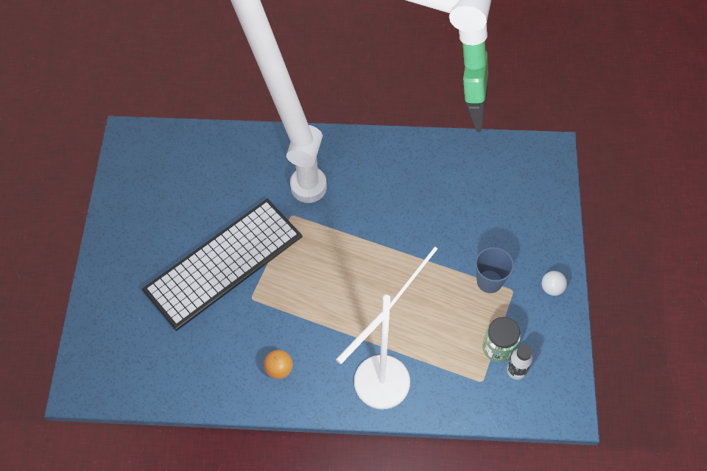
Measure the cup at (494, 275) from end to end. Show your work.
True span: about 9.9 cm
Edges: (494, 247), (494, 292)
Span in the image = 292 - 247 = 45 px
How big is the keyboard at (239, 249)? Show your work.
True span: about 35.5 cm
Edges: (159, 310), (284, 216)
Span in the image = sqrt((284 - 159)^2 + (310 - 216)^2) = 156 px
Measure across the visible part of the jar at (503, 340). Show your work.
True span: about 6.8 cm
Edges: (485, 334), (517, 345)
Span in the image = sqrt((517 - 485)^2 + (345 - 334)^2) = 34 px
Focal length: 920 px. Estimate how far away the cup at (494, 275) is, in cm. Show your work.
Depth = focal length * true span / span in the image = 920 * 9.9 / 45 = 202.4 cm
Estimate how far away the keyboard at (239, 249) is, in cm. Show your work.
Depth = focal length * true span / span in the image = 920 * 35.5 / 156 = 209.4 cm
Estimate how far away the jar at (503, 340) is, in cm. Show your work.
Depth = focal length * true span / span in the image = 920 * 6.8 / 34 = 184.0 cm
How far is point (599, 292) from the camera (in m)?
2.752
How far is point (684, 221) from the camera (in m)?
2.863
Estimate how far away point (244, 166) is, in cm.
223.5
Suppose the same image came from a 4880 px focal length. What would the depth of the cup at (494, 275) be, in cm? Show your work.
Depth = focal length * true span / span in the image = 4880 * 9.9 / 45 = 1073.6 cm
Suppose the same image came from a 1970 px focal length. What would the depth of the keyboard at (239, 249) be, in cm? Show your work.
Depth = focal length * true span / span in the image = 1970 * 35.5 / 156 = 448.3 cm
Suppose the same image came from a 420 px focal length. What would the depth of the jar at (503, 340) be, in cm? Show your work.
Depth = focal length * true span / span in the image = 420 * 6.8 / 34 = 84.0 cm
